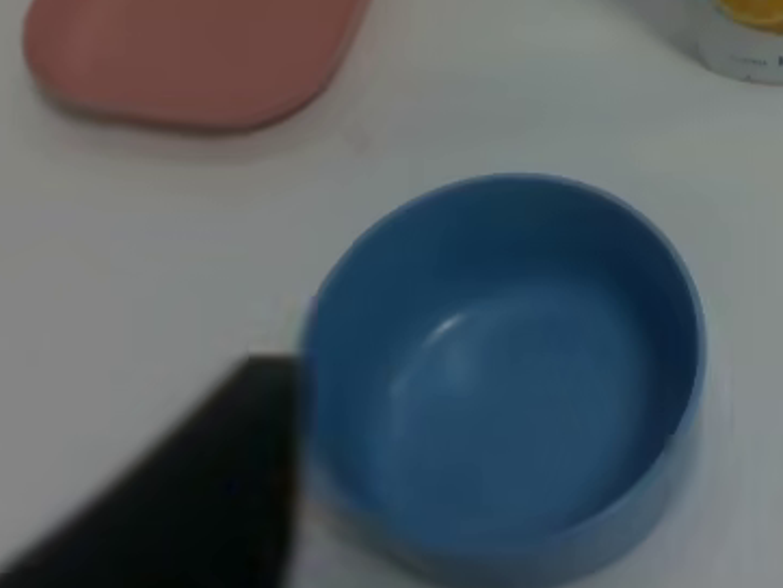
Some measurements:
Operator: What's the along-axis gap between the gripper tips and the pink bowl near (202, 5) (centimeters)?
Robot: 41 centimeters or so.
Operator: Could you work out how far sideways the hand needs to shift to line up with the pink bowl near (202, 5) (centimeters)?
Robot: It's 12 centimeters left.
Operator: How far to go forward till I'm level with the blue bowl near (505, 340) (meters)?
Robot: 0.25 meters from the fingertips.
